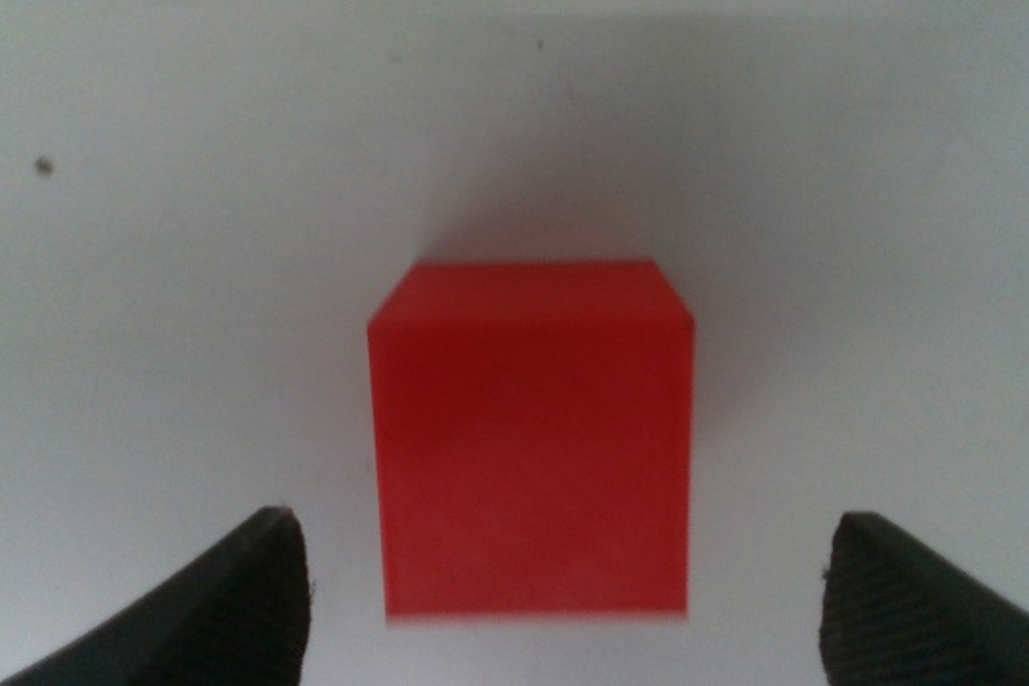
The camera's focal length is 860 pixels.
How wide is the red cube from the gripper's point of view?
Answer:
The physical width of the red cube comes out to 5.1 cm.
